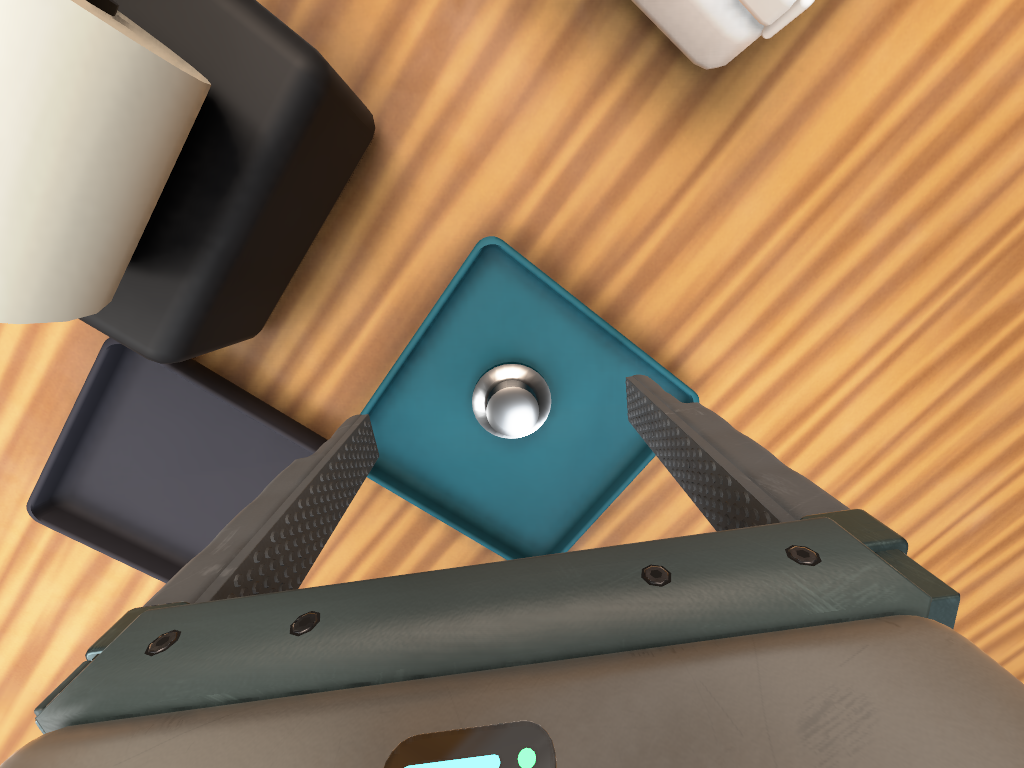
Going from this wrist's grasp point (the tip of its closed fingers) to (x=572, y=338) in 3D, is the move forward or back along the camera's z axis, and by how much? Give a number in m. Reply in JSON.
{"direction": "forward", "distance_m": 0.034}

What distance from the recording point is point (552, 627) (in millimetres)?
60

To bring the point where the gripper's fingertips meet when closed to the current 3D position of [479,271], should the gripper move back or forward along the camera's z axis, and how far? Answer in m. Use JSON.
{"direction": "forward", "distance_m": 0.021}

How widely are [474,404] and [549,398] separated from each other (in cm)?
4.5

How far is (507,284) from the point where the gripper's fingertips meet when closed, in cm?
7.7

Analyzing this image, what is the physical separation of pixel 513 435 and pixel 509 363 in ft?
0.139

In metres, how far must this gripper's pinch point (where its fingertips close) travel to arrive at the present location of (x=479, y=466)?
0.069

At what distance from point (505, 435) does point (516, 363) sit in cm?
4.6

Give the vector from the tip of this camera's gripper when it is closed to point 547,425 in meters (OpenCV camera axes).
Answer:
(0.028, 0.009, 0.050)

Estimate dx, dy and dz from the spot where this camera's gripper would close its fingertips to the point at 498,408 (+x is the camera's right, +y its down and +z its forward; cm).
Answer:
(-0.1, -0.3, 2.2)

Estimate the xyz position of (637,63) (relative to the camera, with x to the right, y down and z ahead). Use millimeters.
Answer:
(63, -161, 205)

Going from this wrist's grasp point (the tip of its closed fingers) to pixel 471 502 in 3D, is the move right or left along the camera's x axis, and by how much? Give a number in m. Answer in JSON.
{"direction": "left", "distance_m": 0.021}

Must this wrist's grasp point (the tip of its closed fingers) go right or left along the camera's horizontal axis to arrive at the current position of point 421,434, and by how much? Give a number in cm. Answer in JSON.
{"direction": "left", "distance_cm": 5.1}

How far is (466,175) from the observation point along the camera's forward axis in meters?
0.217

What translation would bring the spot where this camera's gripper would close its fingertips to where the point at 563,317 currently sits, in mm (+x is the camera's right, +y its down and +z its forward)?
(36, -55, 30)

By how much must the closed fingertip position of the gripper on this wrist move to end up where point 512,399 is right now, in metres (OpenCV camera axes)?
(0.006, -0.008, 0.021)

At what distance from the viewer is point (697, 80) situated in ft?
0.683

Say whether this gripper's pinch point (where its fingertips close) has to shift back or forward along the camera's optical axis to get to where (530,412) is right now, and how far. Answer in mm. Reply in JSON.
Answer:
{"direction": "forward", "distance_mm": 23}

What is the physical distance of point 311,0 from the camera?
0.193 metres

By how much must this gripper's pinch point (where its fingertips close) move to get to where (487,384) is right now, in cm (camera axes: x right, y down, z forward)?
(-0.8, -1.7, 3.5)
